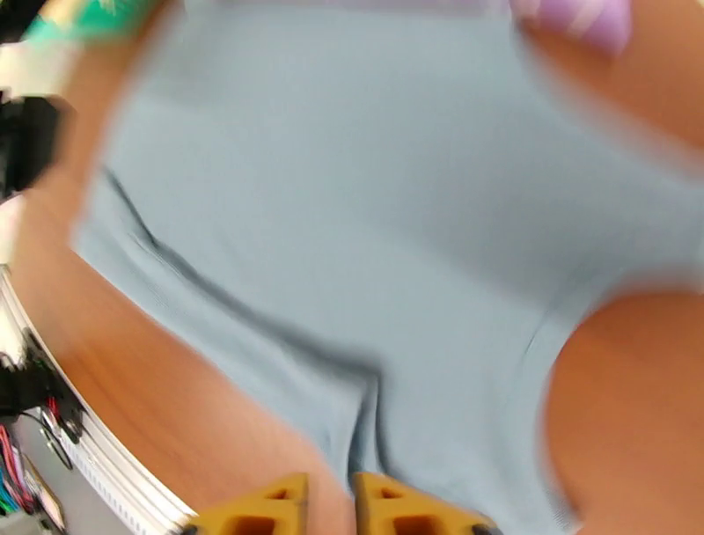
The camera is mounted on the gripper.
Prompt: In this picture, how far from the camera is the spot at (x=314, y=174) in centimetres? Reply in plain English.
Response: 22.6 centimetres, roughly.

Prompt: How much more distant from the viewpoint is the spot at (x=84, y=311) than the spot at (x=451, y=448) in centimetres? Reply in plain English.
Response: Depth difference is 11.9 centimetres.

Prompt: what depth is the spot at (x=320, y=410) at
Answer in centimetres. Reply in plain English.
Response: The spot at (x=320, y=410) sits about 23.0 centimetres away.

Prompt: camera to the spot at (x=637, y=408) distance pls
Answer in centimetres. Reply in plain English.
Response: Maybe 16.1 centimetres.

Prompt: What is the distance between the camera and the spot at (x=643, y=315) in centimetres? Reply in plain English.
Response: The camera is 16.0 centimetres from the spot at (x=643, y=315).

